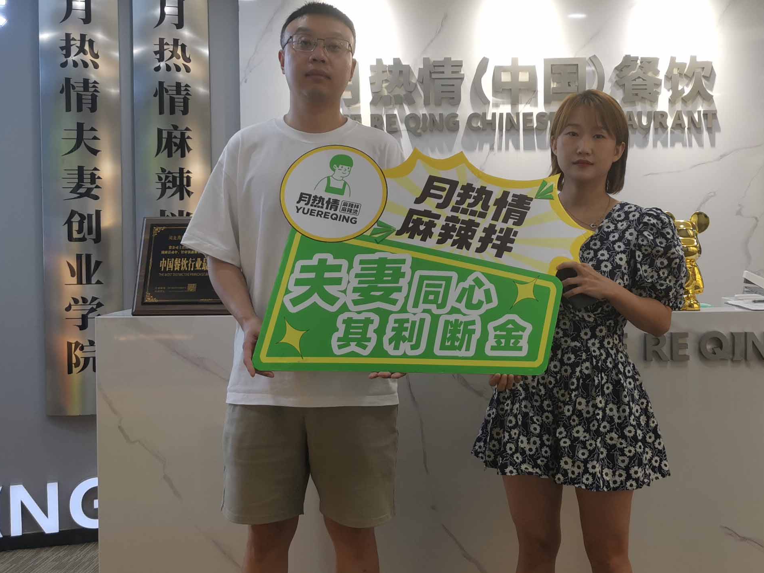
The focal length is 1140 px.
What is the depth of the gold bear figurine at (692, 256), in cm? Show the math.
Edges: (694, 212), (693, 310)
Actual size ≈ 27.4 cm
Size in pixels = √((694 - 693)² + (310 - 212)²) = 98 px
Depth = focal length · actual size / size in pixels = 1140 · 27.4 / 98 = 318.7 cm
